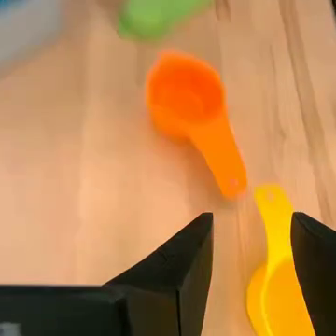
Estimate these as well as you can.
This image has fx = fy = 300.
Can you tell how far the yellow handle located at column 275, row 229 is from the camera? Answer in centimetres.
23.8 cm
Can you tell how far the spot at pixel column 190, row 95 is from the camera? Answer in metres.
0.311 m
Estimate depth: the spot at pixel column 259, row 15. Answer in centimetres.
38.3 cm
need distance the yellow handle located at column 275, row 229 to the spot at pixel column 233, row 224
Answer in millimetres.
53 mm
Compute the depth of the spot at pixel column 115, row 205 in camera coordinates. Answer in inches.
10.9 in
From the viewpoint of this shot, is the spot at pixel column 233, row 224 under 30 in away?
yes
